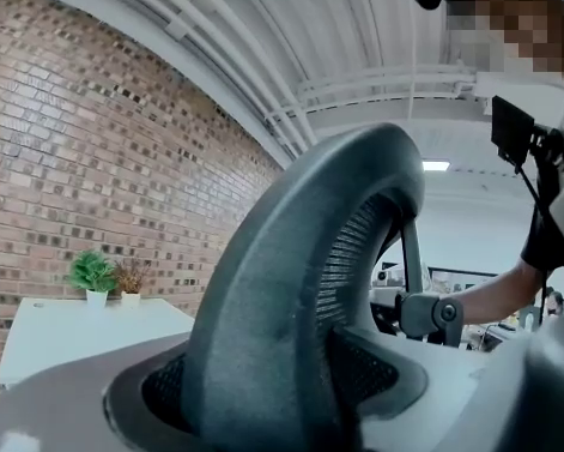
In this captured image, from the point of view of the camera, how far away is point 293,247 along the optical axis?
0.226ft

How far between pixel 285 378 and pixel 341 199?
0.085 meters

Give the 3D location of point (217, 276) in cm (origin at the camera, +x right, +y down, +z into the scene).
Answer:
(-2.4, 1.9, 6.2)

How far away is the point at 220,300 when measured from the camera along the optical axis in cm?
5.7

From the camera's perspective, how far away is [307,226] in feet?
0.236

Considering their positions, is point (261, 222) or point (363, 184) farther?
point (363, 184)

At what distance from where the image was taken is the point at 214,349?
52mm

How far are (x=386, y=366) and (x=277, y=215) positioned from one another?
0.079 meters

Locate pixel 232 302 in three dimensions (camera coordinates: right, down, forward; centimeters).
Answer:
(-1.7, 2.7, 5.8)

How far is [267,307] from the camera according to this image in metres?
0.063

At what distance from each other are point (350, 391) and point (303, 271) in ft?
0.261

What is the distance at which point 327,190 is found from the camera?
7.7 centimetres

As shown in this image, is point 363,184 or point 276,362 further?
point 363,184

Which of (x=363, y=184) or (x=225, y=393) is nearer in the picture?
(x=225, y=393)

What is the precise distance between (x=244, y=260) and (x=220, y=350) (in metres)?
0.035

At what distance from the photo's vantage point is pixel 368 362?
6.9 cm

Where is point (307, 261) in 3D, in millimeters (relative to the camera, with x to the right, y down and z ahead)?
(10, 14, 72)

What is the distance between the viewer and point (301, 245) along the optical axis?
0.070 m

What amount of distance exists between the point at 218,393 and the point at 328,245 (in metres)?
0.076

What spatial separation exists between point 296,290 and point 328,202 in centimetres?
3.9

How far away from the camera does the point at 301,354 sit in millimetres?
72
